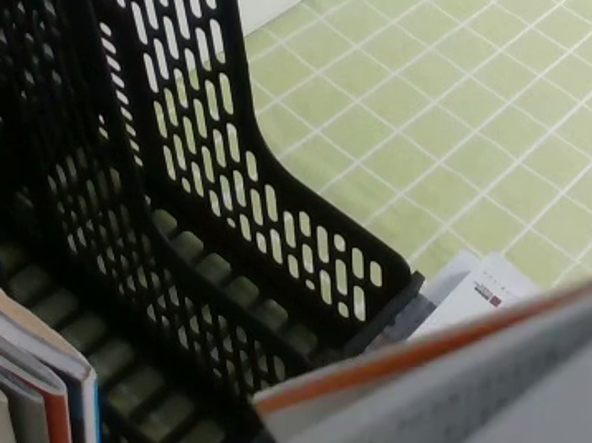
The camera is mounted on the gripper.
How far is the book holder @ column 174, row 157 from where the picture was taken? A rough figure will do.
0.61 m.
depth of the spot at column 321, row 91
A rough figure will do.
0.75 m.
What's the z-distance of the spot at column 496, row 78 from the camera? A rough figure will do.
0.80 m.
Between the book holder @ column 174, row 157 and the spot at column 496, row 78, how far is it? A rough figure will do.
0.31 m.
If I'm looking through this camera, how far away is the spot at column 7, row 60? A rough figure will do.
0.50 m.
